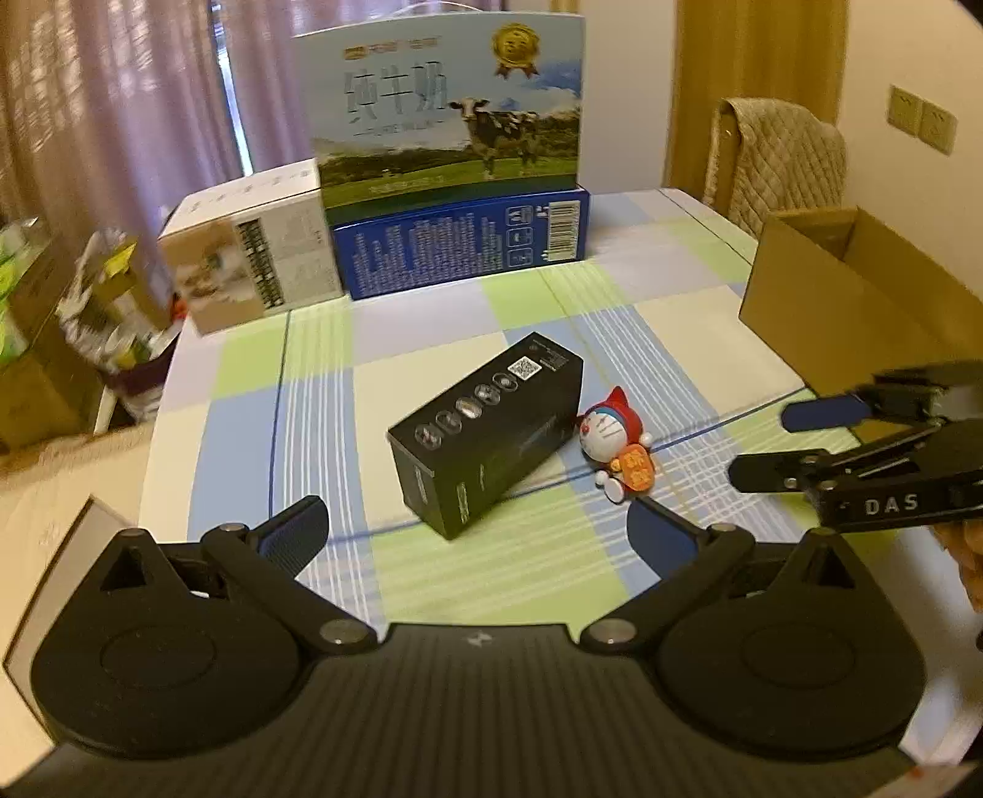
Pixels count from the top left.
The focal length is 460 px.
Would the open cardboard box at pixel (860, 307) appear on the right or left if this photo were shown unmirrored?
right
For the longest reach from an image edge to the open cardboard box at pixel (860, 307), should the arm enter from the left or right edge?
left
